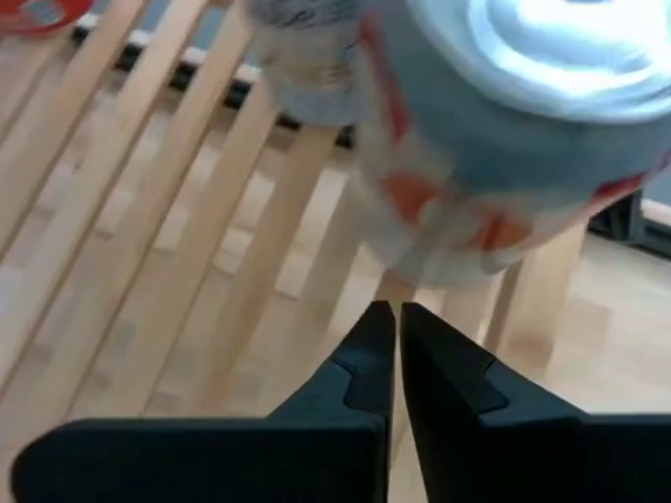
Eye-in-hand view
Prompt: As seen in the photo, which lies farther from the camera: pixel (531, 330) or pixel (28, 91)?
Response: pixel (28, 91)

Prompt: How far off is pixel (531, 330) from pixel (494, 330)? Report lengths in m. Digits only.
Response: 0.015

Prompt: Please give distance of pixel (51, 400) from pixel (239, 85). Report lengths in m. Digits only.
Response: 0.152

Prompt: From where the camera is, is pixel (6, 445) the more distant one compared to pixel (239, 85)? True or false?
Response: false

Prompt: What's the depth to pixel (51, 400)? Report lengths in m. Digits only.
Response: 0.177

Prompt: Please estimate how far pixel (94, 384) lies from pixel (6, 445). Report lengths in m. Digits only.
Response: 0.035

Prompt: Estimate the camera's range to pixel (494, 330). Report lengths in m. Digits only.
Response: 0.174

